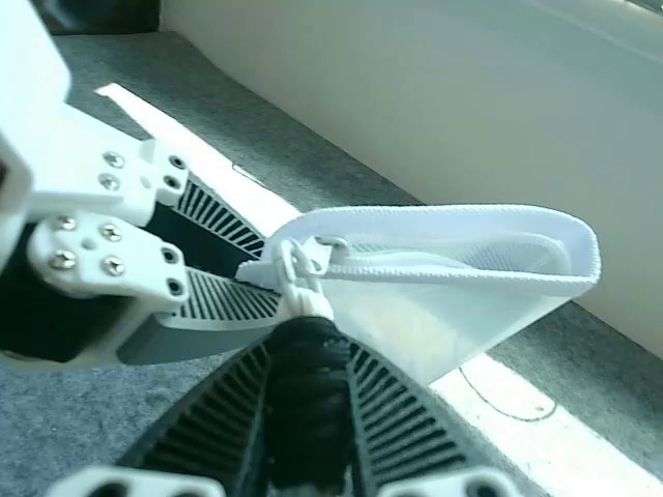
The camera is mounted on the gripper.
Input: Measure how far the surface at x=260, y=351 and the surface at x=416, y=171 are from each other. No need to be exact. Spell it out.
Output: forty-eight centimetres
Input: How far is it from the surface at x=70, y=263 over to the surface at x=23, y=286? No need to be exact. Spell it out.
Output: one centimetre
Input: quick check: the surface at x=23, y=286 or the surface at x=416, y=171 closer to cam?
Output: the surface at x=23, y=286
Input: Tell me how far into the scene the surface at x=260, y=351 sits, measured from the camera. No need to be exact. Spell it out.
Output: eleven centimetres
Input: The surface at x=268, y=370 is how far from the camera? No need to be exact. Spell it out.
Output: eleven centimetres
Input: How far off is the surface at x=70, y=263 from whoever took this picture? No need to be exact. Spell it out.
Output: eleven centimetres
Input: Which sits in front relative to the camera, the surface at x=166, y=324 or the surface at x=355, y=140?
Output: the surface at x=166, y=324
